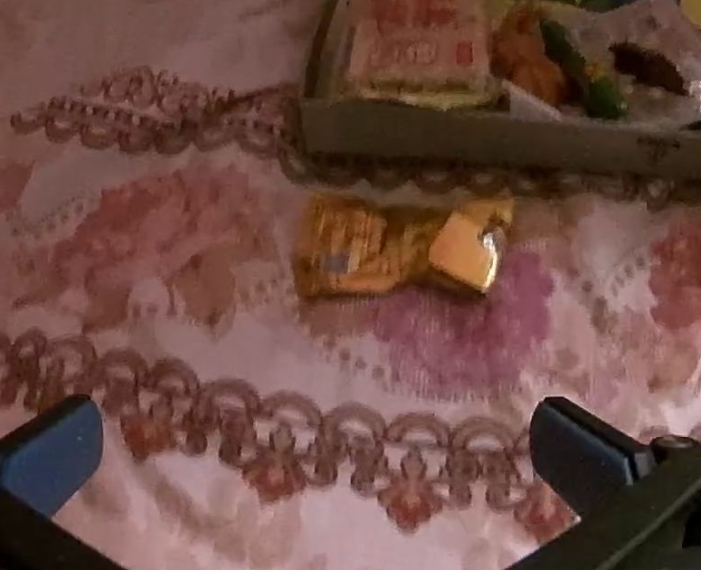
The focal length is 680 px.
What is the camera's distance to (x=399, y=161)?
0.347 m

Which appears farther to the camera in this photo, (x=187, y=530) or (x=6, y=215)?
(x=6, y=215)

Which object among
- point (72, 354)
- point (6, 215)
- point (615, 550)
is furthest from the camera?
point (6, 215)

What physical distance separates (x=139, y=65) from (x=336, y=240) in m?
0.165

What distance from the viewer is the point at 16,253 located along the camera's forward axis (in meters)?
0.316

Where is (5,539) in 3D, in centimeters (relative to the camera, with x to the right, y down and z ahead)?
(-4.0, 3.1, 6.8)

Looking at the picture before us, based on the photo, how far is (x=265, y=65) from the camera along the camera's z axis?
372mm

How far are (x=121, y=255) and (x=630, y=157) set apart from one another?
25.5 cm

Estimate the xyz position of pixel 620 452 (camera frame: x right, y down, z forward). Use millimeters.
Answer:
(47, 30, 108)

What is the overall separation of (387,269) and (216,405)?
0.322 feet

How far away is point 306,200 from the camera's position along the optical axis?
0.333 metres

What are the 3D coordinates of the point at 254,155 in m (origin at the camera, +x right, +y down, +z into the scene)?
(-0.049, -0.067, 0.340)

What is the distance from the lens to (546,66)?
346mm

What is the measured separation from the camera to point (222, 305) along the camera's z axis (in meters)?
0.284

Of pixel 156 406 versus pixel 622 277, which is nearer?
pixel 156 406

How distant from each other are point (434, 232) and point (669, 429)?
0.136 m

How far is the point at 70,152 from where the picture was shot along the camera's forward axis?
332 mm

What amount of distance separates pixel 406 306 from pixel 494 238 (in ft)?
0.171

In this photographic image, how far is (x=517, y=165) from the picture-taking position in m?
0.335

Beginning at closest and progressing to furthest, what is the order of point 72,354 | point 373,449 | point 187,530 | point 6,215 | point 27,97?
1. point 187,530
2. point 373,449
3. point 72,354
4. point 6,215
5. point 27,97

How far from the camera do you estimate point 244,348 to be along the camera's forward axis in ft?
0.894

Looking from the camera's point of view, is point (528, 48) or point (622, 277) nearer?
point (622, 277)

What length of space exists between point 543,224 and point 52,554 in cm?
28.2
